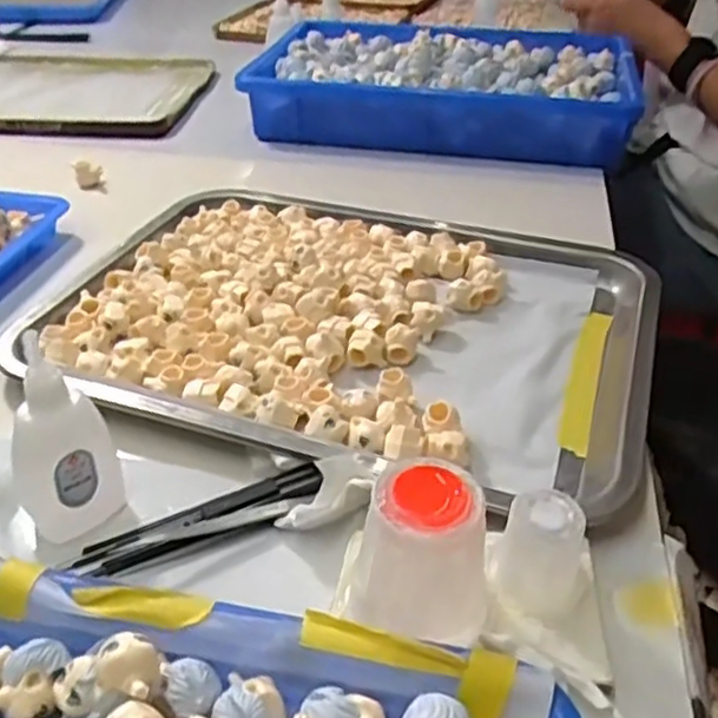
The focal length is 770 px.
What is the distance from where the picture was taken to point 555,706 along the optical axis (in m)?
0.255

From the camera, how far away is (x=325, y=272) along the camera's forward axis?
1.585 ft

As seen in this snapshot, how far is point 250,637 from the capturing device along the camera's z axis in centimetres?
27.3

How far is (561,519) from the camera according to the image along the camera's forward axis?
11.96 inches

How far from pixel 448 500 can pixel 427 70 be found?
580 millimetres

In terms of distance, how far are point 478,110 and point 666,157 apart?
1.525 feet

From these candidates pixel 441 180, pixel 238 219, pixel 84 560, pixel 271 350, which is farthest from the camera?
pixel 441 180

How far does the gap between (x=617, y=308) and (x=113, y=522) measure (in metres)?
0.334

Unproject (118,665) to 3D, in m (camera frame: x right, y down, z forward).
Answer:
(-0.076, 0.097, 0.246)

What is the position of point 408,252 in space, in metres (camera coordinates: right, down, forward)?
(0.033, -0.072, 0.522)

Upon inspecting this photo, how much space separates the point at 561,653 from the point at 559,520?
48 mm

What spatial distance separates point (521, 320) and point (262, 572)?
243 millimetres

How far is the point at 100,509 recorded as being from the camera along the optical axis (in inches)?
13.81

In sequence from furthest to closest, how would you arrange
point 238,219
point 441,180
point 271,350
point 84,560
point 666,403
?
1. point 441,180
2. point 666,403
3. point 238,219
4. point 271,350
5. point 84,560

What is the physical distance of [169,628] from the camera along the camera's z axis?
27.7 cm

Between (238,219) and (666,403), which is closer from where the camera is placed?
(238,219)

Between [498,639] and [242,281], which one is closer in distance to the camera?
[498,639]

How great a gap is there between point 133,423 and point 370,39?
1.969ft

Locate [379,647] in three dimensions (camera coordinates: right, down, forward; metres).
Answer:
(0.007, 0.099, 0.269)

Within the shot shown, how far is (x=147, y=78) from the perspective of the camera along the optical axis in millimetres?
880

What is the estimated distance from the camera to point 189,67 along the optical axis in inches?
35.35

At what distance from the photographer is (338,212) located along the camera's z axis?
1.918 feet
